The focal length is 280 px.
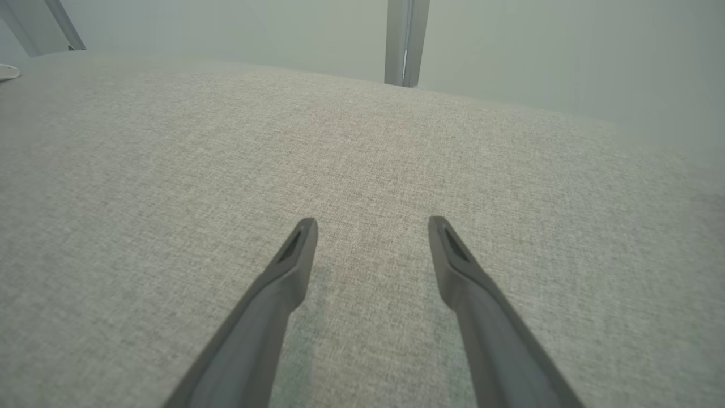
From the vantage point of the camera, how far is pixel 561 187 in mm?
166

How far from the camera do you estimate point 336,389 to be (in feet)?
0.303

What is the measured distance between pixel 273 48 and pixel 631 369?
73.5cm

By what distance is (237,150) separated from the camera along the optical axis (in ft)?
0.597

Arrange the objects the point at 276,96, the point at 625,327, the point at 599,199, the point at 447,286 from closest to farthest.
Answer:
the point at 447,286
the point at 625,327
the point at 599,199
the point at 276,96

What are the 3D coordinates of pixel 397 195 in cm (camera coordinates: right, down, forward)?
(2.0, -0.4, 15.5)

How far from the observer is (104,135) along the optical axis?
0.642ft

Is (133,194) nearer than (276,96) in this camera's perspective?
Yes

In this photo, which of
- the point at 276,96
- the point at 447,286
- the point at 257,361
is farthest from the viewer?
the point at 276,96

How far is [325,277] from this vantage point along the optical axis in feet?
0.390

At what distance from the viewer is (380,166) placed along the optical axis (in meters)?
0.173

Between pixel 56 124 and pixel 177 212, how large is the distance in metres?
0.174

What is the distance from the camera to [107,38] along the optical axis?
0.777 metres

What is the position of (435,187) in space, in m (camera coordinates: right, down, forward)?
(0.043, -0.009, 0.161)

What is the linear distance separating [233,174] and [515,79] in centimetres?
55.3

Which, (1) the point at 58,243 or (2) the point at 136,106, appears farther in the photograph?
(2) the point at 136,106

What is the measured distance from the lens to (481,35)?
49.1 cm

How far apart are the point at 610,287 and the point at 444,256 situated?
0.306 ft

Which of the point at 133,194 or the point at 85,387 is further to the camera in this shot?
the point at 133,194

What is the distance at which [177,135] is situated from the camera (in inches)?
7.64

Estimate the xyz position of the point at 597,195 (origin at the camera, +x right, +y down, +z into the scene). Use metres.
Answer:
(0.141, -0.004, 0.163)

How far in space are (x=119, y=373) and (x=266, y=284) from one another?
0.072 metres

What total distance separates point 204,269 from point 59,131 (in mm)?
202
